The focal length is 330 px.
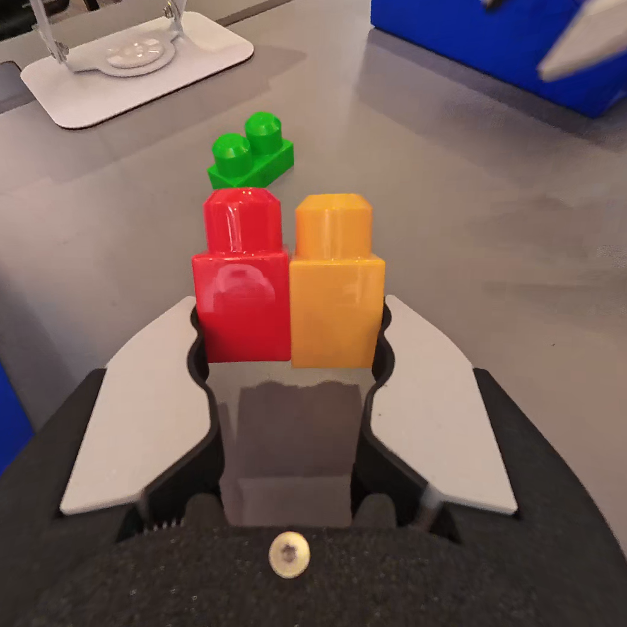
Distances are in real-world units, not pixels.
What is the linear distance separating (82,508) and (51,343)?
183mm

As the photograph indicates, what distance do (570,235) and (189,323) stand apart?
0.830 ft

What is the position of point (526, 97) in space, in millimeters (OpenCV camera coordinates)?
(191, -194, 322)

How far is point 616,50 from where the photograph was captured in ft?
0.464

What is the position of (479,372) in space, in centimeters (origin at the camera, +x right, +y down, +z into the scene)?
(4.3, 1.6, 9.1)

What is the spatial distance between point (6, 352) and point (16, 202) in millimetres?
143

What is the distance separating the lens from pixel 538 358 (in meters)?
0.189

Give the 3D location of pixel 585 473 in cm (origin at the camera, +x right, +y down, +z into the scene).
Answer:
(12.4, 7.4, 15.9)

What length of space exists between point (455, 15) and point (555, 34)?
0.094 m

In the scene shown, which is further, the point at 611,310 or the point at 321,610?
the point at 611,310

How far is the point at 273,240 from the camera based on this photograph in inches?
4.37

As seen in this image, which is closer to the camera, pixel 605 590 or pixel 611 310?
pixel 605 590

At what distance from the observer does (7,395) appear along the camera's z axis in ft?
0.536

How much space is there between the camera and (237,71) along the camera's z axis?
35.8 centimetres

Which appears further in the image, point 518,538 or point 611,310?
point 611,310

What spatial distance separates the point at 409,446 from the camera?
6.9 centimetres

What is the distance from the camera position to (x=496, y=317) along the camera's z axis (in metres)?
0.203

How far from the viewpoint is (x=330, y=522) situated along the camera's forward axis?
14.7 cm

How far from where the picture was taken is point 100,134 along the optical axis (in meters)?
0.304

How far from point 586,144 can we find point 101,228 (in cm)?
38.5

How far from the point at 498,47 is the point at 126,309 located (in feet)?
1.273
